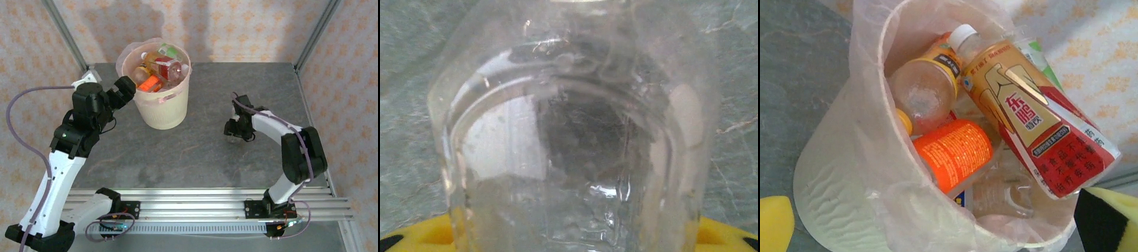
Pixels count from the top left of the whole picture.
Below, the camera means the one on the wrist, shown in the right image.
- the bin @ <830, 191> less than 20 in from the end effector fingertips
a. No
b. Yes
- b
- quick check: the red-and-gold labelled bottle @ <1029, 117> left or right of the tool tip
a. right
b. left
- a
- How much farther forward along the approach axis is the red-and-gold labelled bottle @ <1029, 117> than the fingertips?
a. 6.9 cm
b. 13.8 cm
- b
